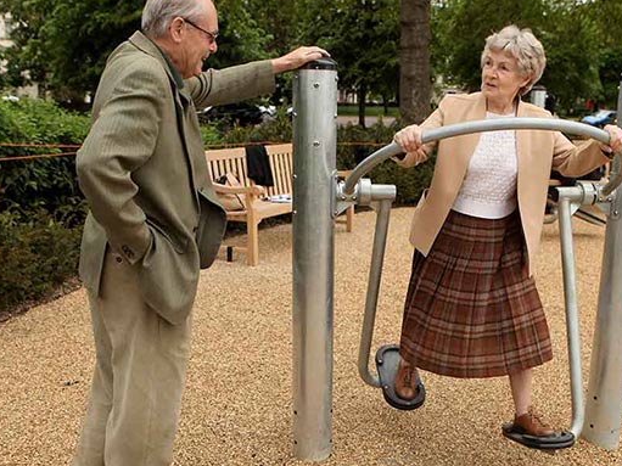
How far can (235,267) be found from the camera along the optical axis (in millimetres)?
6422

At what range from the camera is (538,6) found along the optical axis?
14.9 metres

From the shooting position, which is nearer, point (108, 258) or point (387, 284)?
point (108, 258)

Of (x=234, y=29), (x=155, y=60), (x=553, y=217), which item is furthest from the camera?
(x=234, y=29)

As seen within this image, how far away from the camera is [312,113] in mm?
2571

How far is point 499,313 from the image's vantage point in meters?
2.70

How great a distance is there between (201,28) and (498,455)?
2.06 metres

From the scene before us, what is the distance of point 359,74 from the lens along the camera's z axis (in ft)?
66.2

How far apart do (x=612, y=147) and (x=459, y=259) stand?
0.67 m

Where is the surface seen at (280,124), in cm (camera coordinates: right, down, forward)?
(-41, -148, 993)

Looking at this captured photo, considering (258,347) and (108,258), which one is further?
(258,347)

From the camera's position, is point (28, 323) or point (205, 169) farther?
point (28, 323)

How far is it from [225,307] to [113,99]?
3.40 meters

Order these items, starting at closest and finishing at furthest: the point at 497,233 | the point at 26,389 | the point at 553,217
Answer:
the point at 497,233, the point at 26,389, the point at 553,217

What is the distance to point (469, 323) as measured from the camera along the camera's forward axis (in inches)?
106

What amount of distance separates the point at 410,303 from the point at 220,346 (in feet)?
5.88

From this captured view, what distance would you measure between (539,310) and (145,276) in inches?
60.4

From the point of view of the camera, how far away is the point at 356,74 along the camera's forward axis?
2020 cm

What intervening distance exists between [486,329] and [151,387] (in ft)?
4.12

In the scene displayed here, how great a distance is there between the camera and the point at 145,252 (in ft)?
6.46

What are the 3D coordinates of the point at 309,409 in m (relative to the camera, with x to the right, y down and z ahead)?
(0.00, 0.69, 2.84)

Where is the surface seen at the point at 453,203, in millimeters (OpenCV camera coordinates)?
(526, -108, 2661)

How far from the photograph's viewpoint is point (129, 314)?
2.11m
